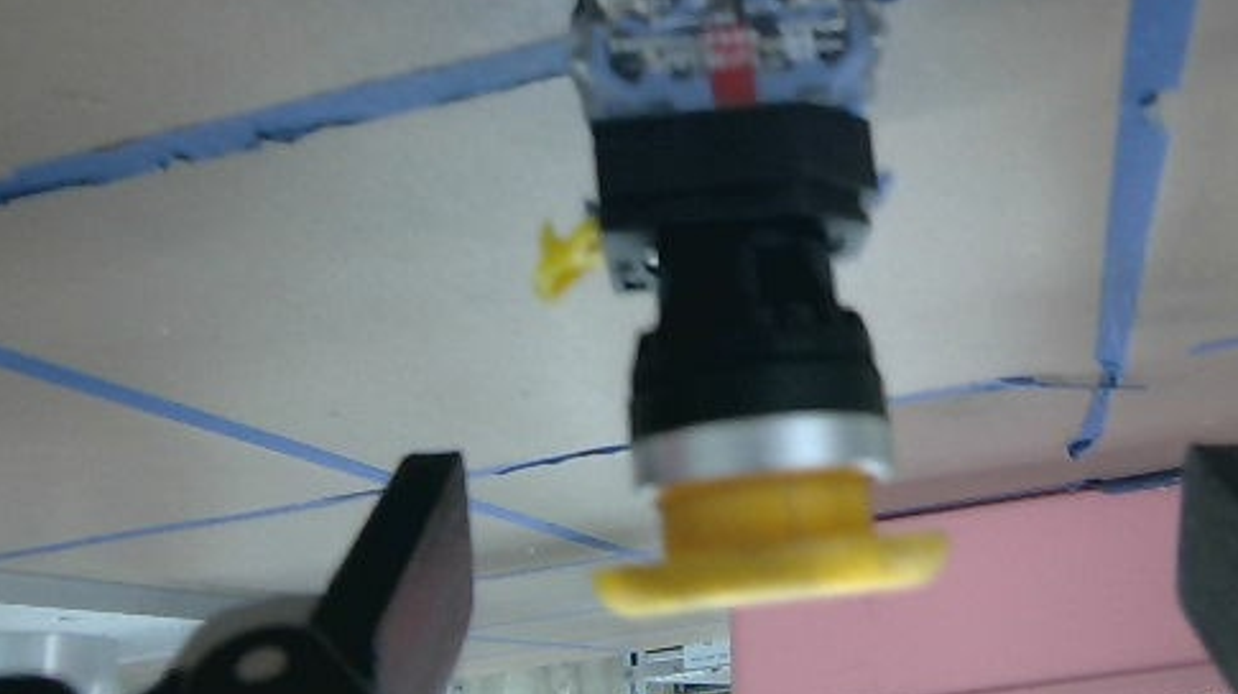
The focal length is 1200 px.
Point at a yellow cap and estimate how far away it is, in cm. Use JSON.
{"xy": [756, 539], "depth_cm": 12.7}
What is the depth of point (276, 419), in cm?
31.8
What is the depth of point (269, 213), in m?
0.204
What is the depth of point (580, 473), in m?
0.424
